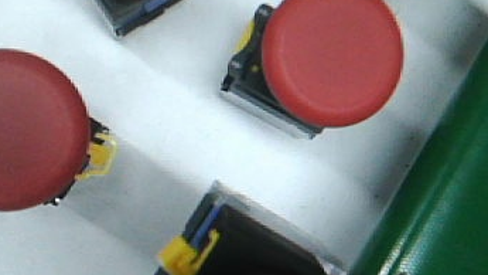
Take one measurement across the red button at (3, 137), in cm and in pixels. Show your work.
Physical span: about 3.7 cm
Edges: (3, 50), (3, 209)
Span in pixels = 209 - 50 = 159 px
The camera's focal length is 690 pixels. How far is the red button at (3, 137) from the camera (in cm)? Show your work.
Depth = focal length * physical span / span in pixels = 690 * 3.7 / 159 = 16.1 cm
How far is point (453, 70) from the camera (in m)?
0.267
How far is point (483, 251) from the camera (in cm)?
19.8
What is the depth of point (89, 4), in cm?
23.8
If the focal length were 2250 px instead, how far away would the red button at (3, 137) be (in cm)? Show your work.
Depth = focal length * physical span / span in pixels = 2250 * 3.7 / 159 = 52.4 cm
